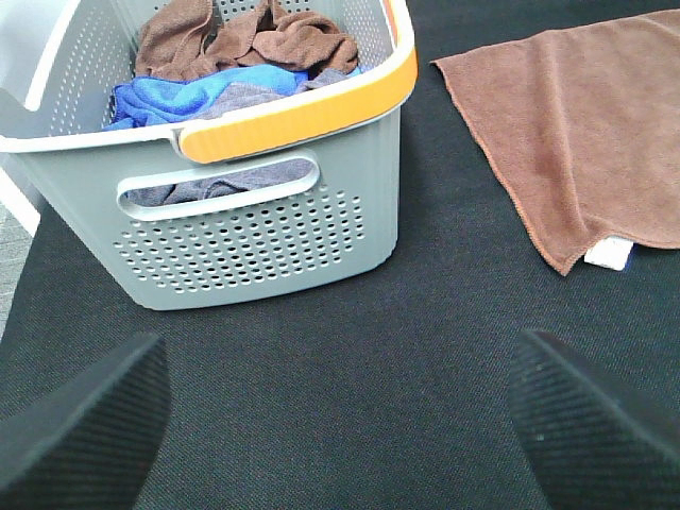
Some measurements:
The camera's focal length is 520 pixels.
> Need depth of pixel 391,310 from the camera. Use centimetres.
41.1cm
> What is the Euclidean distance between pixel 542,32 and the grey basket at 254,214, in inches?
18.4in
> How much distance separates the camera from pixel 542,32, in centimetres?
62.9cm
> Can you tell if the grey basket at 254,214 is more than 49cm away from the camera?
no
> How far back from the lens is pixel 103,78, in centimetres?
50.0cm
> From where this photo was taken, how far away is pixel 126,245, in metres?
0.357m
